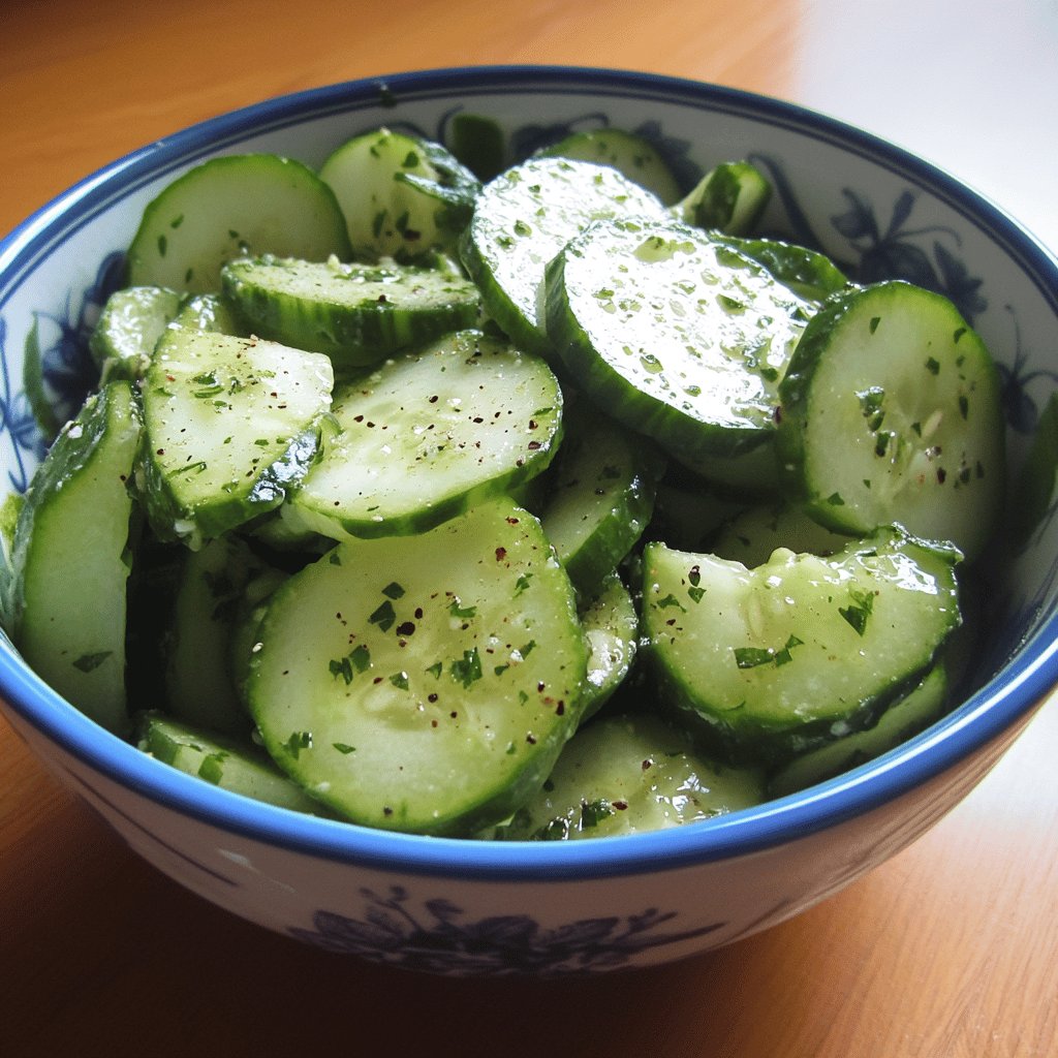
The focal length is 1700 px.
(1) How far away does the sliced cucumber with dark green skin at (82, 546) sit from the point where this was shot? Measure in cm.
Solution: 23.3 centimetres
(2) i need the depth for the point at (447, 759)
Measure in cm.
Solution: 21.5 centimetres
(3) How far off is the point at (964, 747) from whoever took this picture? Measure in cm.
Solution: 20.2 centimetres
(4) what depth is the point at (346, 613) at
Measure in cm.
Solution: 23.0 centimetres
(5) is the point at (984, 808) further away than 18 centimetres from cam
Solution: yes
